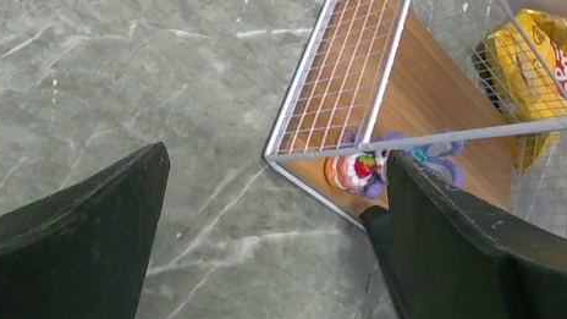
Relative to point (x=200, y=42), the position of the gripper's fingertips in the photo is lower.
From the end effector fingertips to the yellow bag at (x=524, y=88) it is 43.4 cm.
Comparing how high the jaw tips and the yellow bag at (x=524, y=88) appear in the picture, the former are lower.
